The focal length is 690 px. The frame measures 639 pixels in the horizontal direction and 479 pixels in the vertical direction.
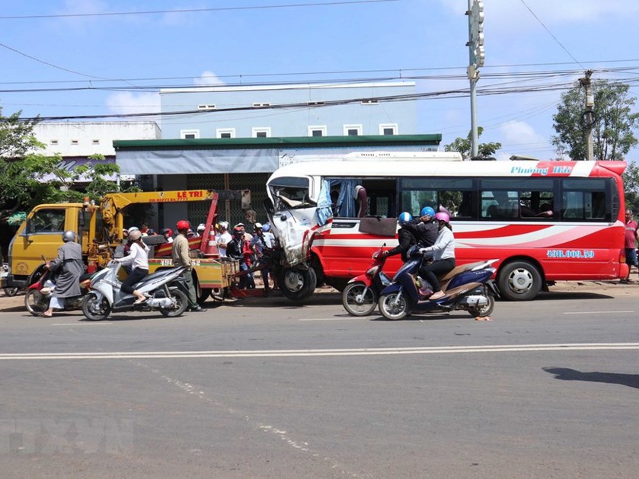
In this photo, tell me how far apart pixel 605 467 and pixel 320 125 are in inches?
1078

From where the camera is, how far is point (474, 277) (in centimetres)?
1129

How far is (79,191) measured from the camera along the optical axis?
26708 millimetres

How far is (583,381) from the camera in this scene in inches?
263

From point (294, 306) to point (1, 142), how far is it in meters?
15.2

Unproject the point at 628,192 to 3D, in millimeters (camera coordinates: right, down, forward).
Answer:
(21046, -3214, 47208)

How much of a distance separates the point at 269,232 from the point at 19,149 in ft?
46.1

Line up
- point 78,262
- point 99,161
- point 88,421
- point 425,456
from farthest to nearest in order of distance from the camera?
point 99,161, point 78,262, point 88,421, point 425,456

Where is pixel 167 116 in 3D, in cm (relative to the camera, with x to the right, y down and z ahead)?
(-680, -551, 3097)

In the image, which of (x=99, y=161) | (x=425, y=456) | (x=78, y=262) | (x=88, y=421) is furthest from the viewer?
(x=99, y=161)

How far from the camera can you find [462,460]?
15.2 ft

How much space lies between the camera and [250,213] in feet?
55.0

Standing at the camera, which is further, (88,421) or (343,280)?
(343,280)

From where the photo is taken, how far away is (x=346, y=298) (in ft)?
40.3

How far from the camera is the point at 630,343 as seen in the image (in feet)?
28.1

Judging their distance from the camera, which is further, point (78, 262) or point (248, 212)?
point (248, 212)

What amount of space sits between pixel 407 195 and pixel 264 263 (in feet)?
11.1

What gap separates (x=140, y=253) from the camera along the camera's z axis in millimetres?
12697

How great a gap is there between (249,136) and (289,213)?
674 inches

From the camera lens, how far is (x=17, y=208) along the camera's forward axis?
83.0ft

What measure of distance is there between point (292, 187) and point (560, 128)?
34246 millimetres

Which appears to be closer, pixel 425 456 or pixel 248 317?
pixel 425 456

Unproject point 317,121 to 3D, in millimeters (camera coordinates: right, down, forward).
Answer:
(-103, -5283, 31047)
